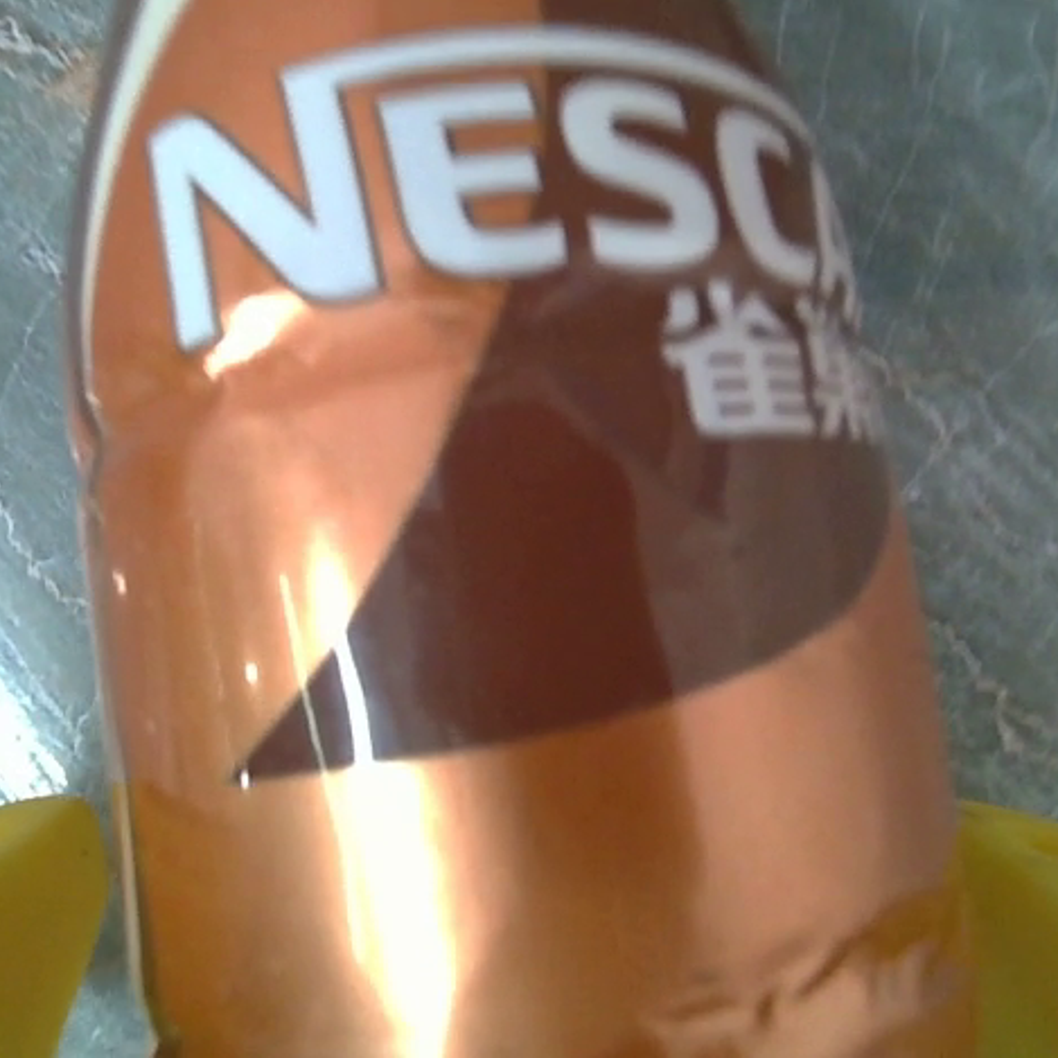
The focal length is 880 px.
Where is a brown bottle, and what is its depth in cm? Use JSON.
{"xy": [524, 709], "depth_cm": 3.7}
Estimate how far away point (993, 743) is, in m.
0.099
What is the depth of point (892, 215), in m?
0.097
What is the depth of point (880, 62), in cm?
9.7
